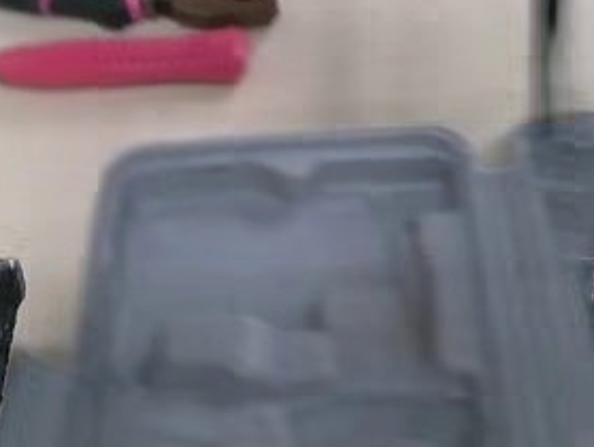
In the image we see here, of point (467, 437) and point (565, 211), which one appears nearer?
point (467, 437)

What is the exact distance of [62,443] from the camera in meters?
0.215

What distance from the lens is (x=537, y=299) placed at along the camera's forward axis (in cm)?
23.1

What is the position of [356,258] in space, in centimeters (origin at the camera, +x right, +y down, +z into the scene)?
(1.8, 1.0, 25.7)

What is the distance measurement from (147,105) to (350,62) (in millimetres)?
78

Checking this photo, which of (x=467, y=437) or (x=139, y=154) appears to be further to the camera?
(x=139, y=154)

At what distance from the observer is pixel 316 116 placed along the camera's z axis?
0.302 metres

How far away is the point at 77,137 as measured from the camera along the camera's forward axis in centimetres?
30.7

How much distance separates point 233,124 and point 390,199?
70mm

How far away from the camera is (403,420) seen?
0.224 meters

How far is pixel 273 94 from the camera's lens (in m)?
0.311

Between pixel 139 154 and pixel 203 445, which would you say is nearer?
pixel 203 445

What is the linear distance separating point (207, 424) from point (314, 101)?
0.131 meters

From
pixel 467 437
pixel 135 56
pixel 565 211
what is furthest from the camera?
pixel 135 56

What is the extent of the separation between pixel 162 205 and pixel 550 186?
0.398 feet

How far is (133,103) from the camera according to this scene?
1.032 feet

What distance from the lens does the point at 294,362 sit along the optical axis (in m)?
0.233

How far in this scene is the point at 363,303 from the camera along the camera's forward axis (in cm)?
24.5

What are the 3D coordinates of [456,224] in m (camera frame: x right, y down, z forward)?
(0.047, 0.000, 0.252)

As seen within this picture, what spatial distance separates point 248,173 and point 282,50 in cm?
7.3

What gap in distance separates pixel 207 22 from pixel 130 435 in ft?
0.564

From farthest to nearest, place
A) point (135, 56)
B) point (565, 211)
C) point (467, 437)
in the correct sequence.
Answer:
point (135, 56) > point (565, 211) > point (467, 437)

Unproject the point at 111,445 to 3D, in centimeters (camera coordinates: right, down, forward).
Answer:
(-5.0, 6.0, 22.5)
